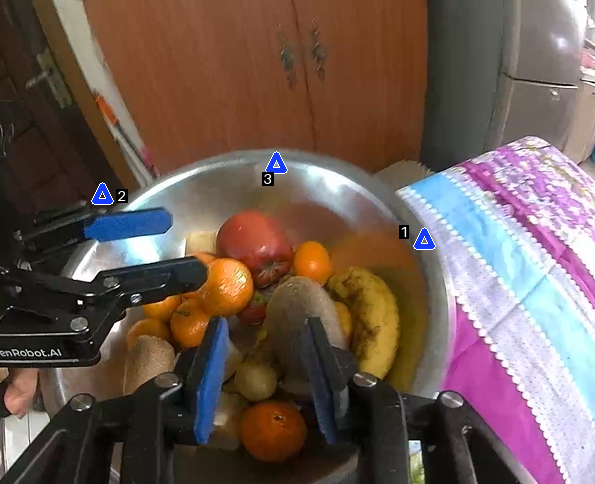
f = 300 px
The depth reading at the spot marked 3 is 26.2 cm.
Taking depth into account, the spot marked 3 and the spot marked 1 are 14.9 cm apart.
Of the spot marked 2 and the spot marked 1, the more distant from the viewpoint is the spot marked 2.
